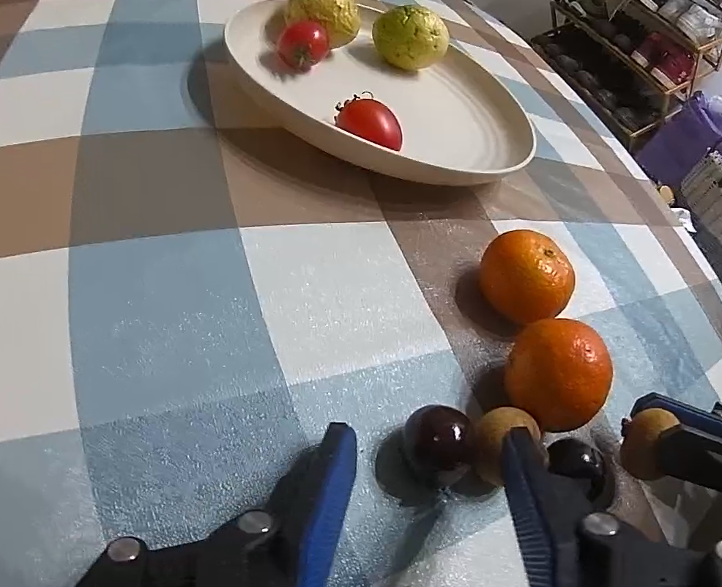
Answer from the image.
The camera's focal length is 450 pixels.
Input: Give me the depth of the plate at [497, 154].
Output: 263 mm
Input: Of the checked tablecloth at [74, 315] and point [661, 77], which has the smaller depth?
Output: the checked tablecloth at [74, 315]
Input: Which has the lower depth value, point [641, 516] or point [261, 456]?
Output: point [261, 456]
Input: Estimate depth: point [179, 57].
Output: 223 mm
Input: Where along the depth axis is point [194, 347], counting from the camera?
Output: 134 mm
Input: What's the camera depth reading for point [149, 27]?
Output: 235 mm
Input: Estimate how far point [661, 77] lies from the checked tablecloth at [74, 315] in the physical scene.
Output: 1709 mm
